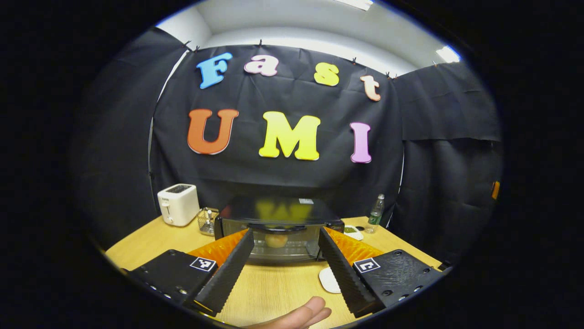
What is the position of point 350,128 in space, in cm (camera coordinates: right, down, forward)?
(38.2, -28.5, 83.5)

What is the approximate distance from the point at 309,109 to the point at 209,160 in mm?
658

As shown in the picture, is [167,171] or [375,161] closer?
[167,171]

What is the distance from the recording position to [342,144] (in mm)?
824

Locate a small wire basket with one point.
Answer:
(207, 221)

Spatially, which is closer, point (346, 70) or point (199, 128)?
point (199, 128)

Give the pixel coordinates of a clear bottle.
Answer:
(376, 213)

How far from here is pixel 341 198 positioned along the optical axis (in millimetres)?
832

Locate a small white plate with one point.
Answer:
(328, 280)

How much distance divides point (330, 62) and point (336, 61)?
6.8 cm

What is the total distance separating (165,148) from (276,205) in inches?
30.60

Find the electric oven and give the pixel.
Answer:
(278, 228)

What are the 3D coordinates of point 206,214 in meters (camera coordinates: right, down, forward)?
(-0.319, 0.202, 0.469)

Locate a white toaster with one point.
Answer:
(178, 204)

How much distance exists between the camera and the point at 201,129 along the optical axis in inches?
27.12

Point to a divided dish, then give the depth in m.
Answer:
[354,232], 0.512 m

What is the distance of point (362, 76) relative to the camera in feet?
2.790

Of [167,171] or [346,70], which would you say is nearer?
[167,171]

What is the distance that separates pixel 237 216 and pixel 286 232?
119 mm

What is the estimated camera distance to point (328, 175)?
0.813m

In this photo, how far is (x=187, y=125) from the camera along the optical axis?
2.186 feet

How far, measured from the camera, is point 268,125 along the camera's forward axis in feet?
2.483

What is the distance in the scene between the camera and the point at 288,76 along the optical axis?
768 millimetres
